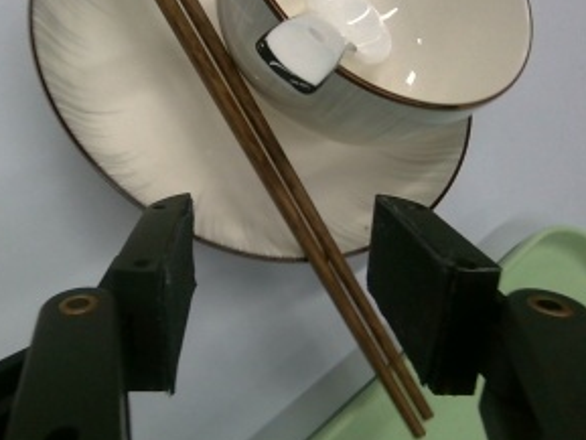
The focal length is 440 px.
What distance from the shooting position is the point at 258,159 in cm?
14.5

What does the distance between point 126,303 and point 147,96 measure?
12.3 cm

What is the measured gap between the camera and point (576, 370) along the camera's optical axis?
62 mm

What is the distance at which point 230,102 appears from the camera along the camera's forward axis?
0.143m

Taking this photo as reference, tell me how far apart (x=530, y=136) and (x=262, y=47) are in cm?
21.5

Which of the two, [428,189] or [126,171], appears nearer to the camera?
[126,171]

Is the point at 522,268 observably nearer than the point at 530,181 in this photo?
Yes

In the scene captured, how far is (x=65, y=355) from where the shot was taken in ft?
0.185

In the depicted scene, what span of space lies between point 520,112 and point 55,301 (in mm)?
267

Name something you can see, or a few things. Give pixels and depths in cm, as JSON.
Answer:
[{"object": "chopsticks", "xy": [266, 153], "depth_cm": 14.8}]

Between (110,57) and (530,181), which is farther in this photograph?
(530,181)

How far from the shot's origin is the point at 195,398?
154mm

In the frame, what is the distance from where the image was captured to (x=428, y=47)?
192mm

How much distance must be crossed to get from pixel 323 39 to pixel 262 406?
0.414 ft

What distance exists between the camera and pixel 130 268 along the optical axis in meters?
0.071

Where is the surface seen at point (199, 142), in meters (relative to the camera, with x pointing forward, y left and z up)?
(0.174, 0.038, 0.031)

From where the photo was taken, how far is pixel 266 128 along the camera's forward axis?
0.148 meters

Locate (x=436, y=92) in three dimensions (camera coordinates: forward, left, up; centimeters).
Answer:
(17.9, -5.5, 5.0)
